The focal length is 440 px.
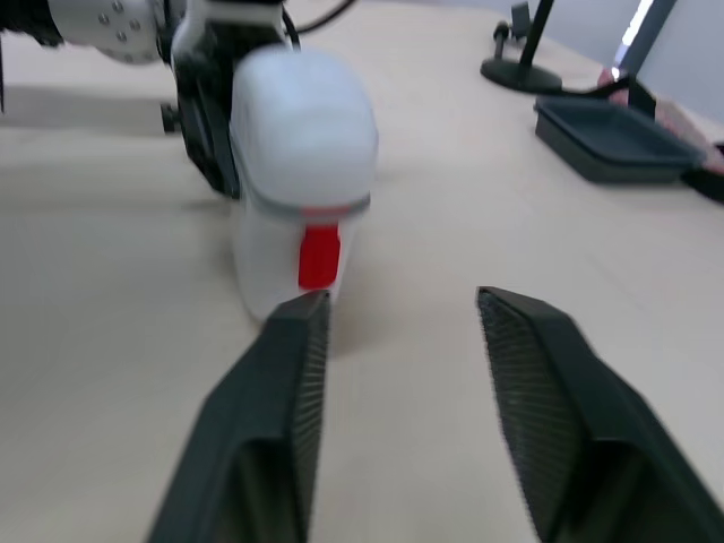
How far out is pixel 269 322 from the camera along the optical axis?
0.250 ft

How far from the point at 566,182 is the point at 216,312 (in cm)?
29.9

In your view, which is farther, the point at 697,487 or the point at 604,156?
the point at 604,156

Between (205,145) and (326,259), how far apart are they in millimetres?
71

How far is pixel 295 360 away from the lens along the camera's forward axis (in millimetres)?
67

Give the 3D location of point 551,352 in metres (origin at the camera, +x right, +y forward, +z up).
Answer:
(0.028, 0.068, -0.012)

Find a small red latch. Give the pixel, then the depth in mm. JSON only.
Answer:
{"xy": [319, 257], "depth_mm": 164}

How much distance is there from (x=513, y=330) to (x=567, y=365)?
16 millimetres

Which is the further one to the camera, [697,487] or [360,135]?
[360,135]

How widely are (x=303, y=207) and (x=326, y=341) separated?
0.065m

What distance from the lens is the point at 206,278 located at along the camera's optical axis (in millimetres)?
218

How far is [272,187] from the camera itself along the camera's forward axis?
0.145 metres

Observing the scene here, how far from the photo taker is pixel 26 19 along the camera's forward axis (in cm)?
26.3

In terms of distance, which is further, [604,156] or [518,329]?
[604,156]

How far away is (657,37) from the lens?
86.1 centimetres

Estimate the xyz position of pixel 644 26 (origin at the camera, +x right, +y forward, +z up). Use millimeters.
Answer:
(542, 866, 479)

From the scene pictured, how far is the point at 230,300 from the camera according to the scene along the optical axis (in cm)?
20.8

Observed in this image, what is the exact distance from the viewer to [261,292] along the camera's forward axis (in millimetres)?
182
